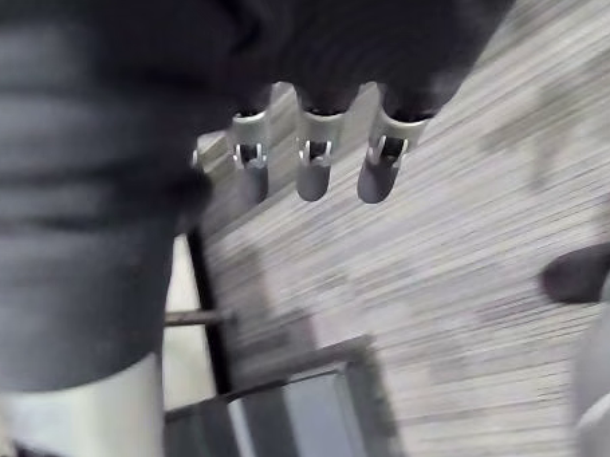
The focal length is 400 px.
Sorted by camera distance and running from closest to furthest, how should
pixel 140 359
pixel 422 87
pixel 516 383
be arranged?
pixel 140 359
pixel 422 87
pixel 516 383

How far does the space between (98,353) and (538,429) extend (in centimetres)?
63.1

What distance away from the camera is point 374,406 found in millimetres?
644

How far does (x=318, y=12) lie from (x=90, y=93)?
0.037 meters

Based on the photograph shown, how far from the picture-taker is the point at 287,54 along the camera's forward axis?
7.0 centimetres

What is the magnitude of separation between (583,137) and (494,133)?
9.8 centimetres

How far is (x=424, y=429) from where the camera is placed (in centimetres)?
60.4

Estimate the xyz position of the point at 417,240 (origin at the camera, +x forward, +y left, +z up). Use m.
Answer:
(0.640, -0.165, -0.020)

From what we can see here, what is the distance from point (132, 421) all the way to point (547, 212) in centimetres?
60.2

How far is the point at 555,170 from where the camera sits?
1.871 ft

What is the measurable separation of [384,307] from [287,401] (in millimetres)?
222

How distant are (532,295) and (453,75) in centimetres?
55.5

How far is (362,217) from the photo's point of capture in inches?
27.07

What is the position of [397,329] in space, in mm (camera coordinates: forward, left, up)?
(641, -141, -157)

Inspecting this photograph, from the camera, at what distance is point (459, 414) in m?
0.586

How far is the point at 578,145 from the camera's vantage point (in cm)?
56.3

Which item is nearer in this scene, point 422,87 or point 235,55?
point 235,55

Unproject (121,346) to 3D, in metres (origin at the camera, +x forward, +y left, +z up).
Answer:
(0.060, 0.029, -0.019)

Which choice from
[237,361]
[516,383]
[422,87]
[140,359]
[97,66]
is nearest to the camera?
[97,66]

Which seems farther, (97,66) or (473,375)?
(473,375)

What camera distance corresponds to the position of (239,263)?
0.815 m

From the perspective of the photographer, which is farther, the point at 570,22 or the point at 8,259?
the point at 570,22

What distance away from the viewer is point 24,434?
63mm
